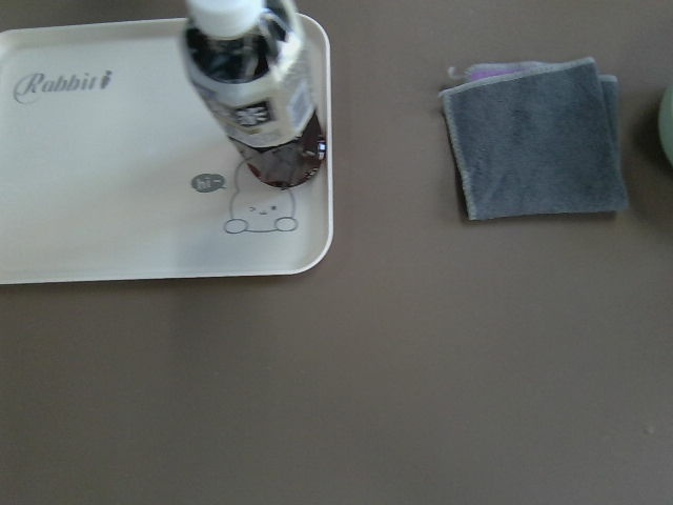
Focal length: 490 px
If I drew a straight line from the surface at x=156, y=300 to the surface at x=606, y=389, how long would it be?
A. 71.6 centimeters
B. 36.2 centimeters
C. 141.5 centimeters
B
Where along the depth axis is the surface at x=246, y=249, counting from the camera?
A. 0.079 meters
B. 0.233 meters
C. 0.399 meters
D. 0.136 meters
C
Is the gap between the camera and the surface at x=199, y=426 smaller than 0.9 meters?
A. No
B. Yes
B
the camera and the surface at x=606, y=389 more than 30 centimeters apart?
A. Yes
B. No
A
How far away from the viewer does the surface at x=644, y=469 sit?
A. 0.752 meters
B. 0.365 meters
B
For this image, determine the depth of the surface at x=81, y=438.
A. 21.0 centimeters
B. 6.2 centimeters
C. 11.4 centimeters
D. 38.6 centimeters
D
